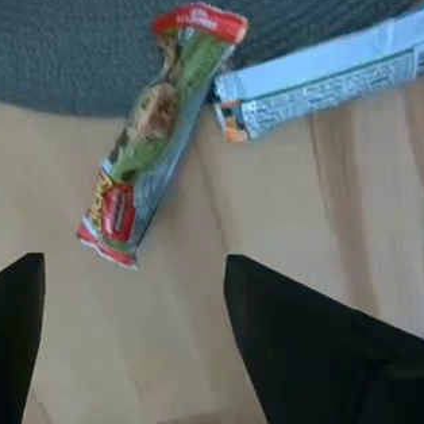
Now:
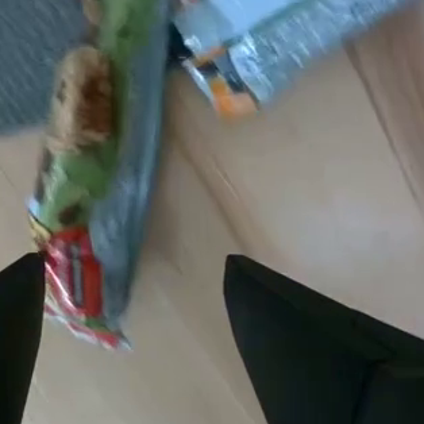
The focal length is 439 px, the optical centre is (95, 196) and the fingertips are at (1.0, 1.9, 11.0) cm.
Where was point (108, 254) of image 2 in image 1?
[140, 206]
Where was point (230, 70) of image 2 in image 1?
[239, 115]
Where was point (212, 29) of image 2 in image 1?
[235, 90]
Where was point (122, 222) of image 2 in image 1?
[152, 189]
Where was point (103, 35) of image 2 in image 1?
[179, 82]
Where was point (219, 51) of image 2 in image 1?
[235, 103]
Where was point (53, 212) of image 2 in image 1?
[118, 171]
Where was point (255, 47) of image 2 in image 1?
[256, 107]
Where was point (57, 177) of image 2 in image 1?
[128, 152]
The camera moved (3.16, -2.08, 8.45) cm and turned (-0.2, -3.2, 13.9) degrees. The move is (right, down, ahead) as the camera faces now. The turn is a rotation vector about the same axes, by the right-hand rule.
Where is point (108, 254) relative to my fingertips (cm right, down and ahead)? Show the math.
Same point in image 1: (140, 206)
Lens distortion: small
Corrected for the turn = (140, 206) rotated by (0.2, 3.2, -13.9) degrees = (166, 190)
Disparity in y = 190 − 254 = -64 px
Pixels from centre = 190 − 196 = -6 px
Depth = (focal length × move down − pixels from centre × move ahead) / disparity = (439 × (-2.08) − (-6) × 8.45) / (-64) = (-913.12 − (-50.7)) / (-64) = -862.42 / (-64) = 13.5 cm
Right of the camera = (x − centre x) × depth / focal length = (108 − 95) × 13.5 / 439 = 0.4 cm
Down from the camera = (y − centre y) × depth / focal length = (254 − 196) × 13.5 / 439 = 1.8 cm
Offset = (right, down, depth) − fingertips = (0.4, 1.8, 13.5) − (1.0, 1.9, 11.0) = (-0.6, -0.1, 2.5) cm
Between the fingers? no
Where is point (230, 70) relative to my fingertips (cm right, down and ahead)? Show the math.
Same point in image 1: (239, 115)
Lens distortion: small
Corrected for the turn = (239, 115) rotated by (0.2, 3.2, -13.9) degrees = (242, 76)
Disparity in x = 242 − 230 = 12 px
Pixels from centre = 242 − 95 = 147 px
Depth = (focal length × move right − pixels from centre × move ahead) / disparity = (439 × 3.16 − 147 × 8.45) / 12 = (1387.24 − 1242.15) / 12 = 145.09 / 12 = 12.1 cm
Right of the camera = (x − centre x) × depth / focal length = (230 − 95) × 12.1 / 439 = 3.7 cm
Down from the camera = (y − centre y) × depth / focal length = (70 − 196) × 12.1 / 439 = -3.5 cm
Offset = (right, down, depth) − fingertips = (3.7, -3.5, 12.1) − (1.0, 1.9, 11.0) = (2.7, -5.4, 1.1) cm
Between the fingers? no
